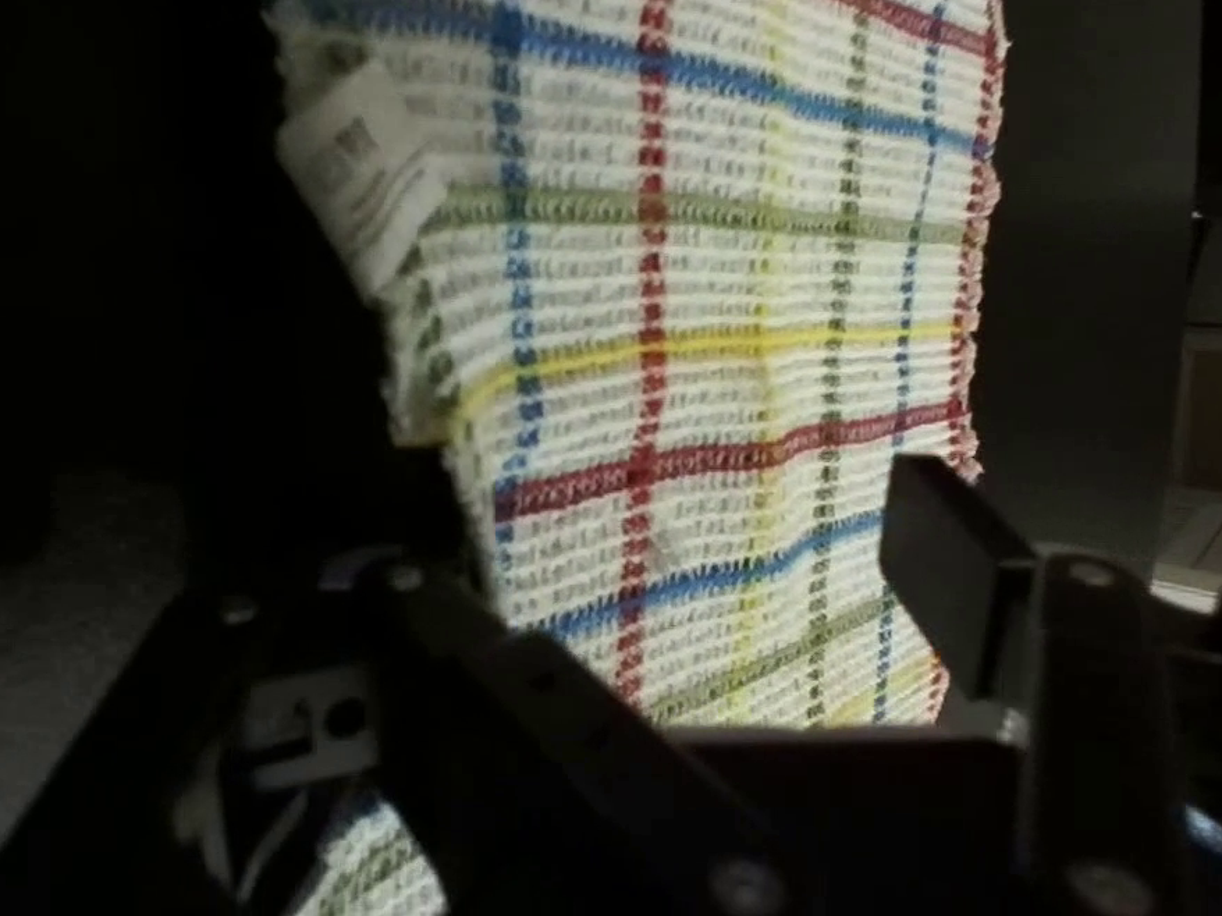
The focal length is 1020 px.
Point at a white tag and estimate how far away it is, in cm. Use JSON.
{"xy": [356, 158], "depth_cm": 14.9}
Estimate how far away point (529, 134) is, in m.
0.179
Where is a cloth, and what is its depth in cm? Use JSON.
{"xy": [702, 85], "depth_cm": 21.2}
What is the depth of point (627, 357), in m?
0.204
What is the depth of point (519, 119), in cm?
17.7
